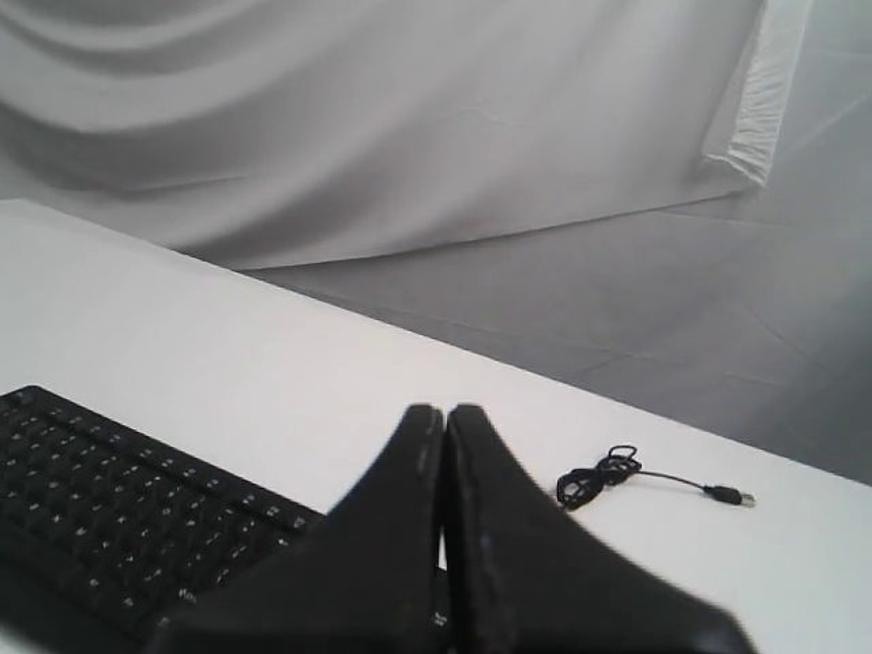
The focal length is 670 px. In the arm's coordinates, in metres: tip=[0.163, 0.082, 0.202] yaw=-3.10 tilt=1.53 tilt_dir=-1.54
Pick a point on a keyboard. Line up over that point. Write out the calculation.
Keyboard: pixel (123, 527)
Going straight down, the gripper lands: below the picture
Error right in the picture ≈ -0.146 m
Error up in the picture ≈ 0.211 m
Picture right, in the arm's axes = (cos(yaw), sin(yaw)) = (cos(-3.10), sin(-3.10)) = (-0.999, -0.042)
Picture up, in the arm's axes = (-sin(yaw), cos(yaw)) = (0.042, -0.999)
Move = error right * picture right + error up * picture up = -0.146 * (-0.999, -0.042) + 0.211 * (0.042, -0.999) = (0.155, -0.205) m
Goal = tip + move = (0.163, 0.082) + (0.155, -0.205) = (0.318, -0.123) m
Distance to move = sqrt(0.155^2 + (-0.205)^2) = 0.257 m
Lined up before the move (within 0.02 m)? 0.257 >= 0.02, so no
